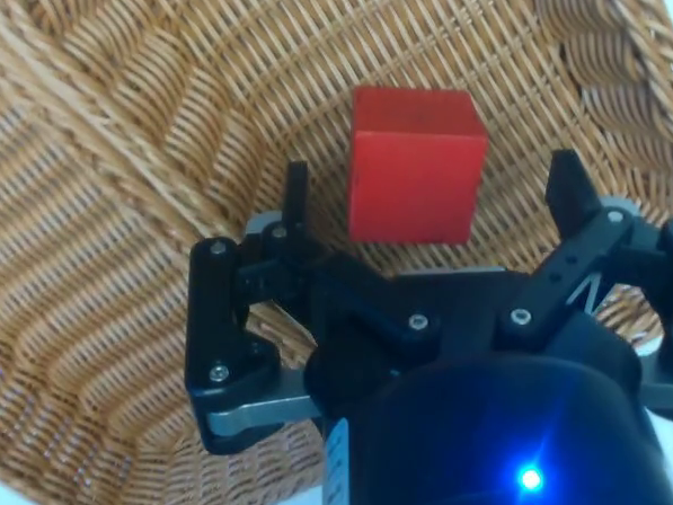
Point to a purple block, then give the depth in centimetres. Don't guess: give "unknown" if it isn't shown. unknown
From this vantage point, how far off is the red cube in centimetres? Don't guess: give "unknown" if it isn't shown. About 26.7cm from the camera.
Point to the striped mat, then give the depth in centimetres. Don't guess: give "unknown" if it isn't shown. unknown
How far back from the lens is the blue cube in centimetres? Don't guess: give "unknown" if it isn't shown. unknown
